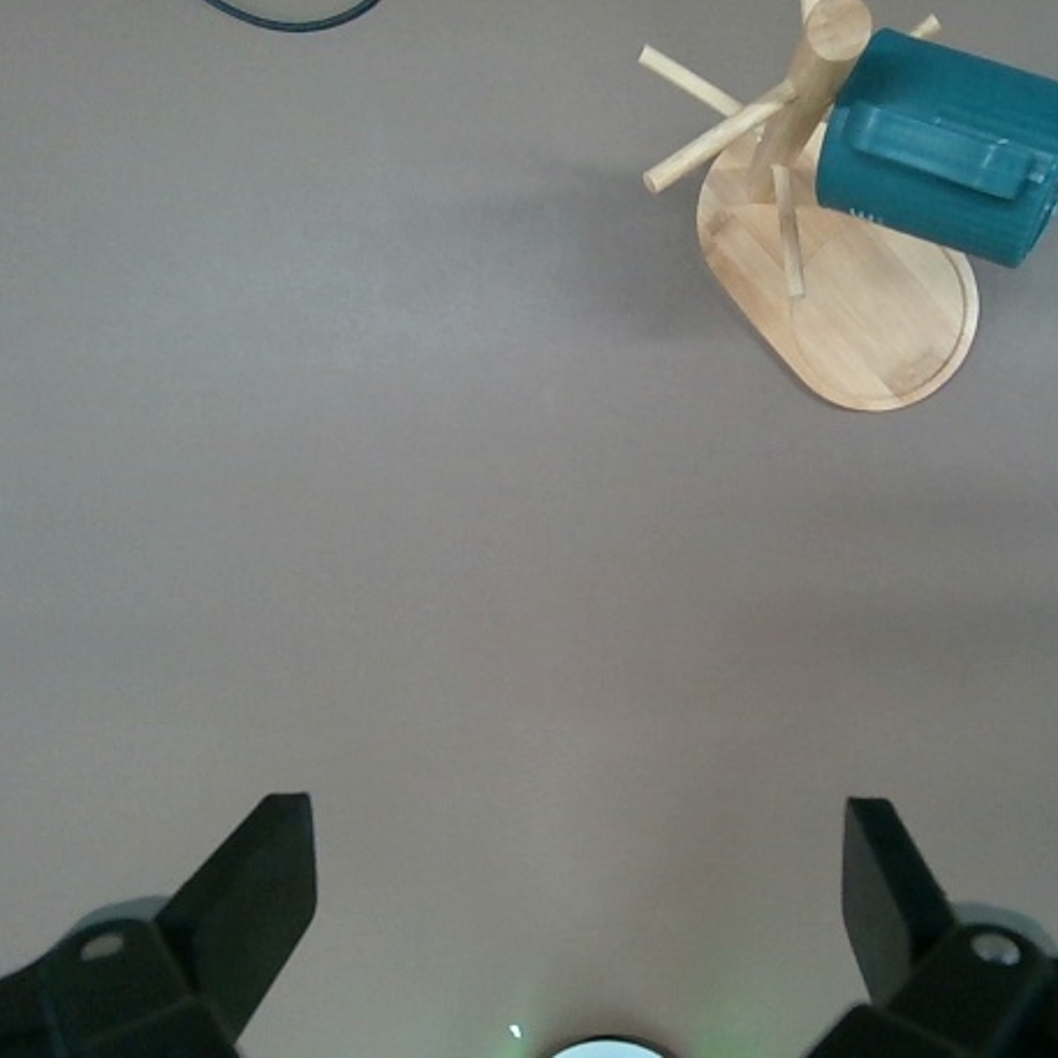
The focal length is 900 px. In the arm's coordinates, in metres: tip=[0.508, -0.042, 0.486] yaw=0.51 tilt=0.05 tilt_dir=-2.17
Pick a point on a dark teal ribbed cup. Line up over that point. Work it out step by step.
Dark teal ribbed cup: at (948, 144)
Going straight down, the gripper lands at: (650, 522)
Error right in the picture ~ 0.131 m
Error up in the picture ~ 0.186 m
Picture right, in the arm's axes = (cos(yaw), sin(yaw)) = (cos(0.51), sin(0.51)) = (0.873, 0.488)
Picture up, in the arm's axes = (-sin(yaw), cos(yaw)) = (-0.488, 0.873)
Move = error right * picture right + error up * picture up = 0.131 * (0.873, 0.488) + 0.186 * (-0.488, 0.873) = (0.024, 0.226) m
Goal = tip + move = (0.508, -0.042) + (0.024, 0.226) = (0.532, 0.184) m
Length of the move = sqrt(0.024**2 + 0.226**2) = 0.227 m
Lined up to begin with (within 0.02 m)? 0.227 >= 0.02, so no
